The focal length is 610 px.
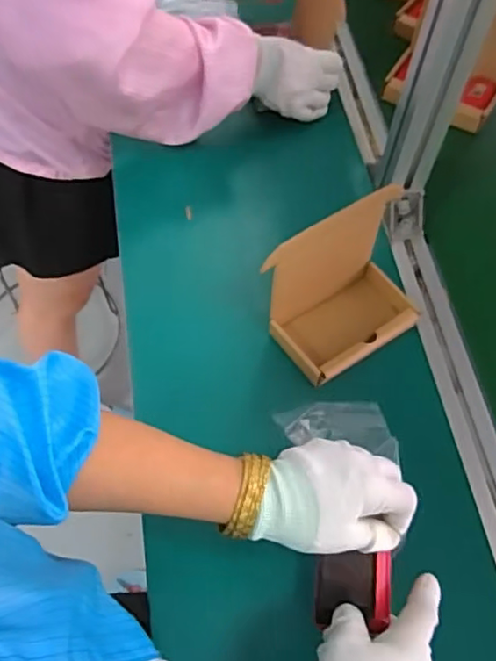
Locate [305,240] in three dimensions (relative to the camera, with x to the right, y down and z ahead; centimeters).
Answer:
(5.1, -8.0, 57.2)

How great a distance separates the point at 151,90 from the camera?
0.68 m

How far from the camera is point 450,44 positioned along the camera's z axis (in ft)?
2.04

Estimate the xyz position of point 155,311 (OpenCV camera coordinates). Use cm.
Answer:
(-10.4, -2.1, 69.2)

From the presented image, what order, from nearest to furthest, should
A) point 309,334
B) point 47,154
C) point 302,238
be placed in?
point 302,238 → point 309,334 → point 47,154

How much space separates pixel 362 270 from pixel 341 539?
353 millimetres

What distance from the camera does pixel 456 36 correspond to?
614 mm

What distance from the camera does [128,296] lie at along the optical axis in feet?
2.31

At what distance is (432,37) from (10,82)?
478 millimetres

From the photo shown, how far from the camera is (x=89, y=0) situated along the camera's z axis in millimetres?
590

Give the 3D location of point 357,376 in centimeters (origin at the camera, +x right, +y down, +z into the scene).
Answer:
(11.1, 4.8, 63.5)

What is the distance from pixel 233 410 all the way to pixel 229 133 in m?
0.39

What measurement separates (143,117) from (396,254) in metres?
0.32

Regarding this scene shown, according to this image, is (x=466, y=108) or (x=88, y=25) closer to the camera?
(x=88, y=25)

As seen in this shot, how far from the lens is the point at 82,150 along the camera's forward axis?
834 mm

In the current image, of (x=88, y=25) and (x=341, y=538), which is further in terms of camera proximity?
(x=88, y=25)

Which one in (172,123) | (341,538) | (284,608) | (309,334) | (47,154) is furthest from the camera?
(47,154)

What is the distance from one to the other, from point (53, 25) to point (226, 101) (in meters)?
0.20

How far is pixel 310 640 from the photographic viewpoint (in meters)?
0.49

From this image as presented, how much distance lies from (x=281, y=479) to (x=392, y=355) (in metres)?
0.28

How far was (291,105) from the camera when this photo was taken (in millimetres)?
800

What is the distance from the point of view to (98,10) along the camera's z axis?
0.60 meters
